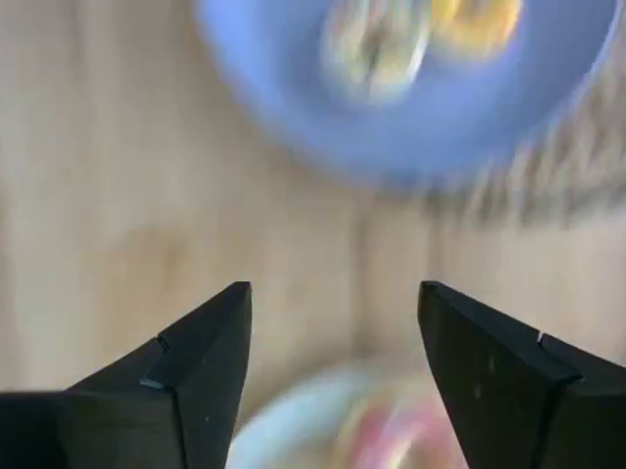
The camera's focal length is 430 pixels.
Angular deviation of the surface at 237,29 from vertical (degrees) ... 52
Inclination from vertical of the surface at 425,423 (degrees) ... 72
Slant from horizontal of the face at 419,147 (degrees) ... 26
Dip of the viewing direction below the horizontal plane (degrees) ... 82
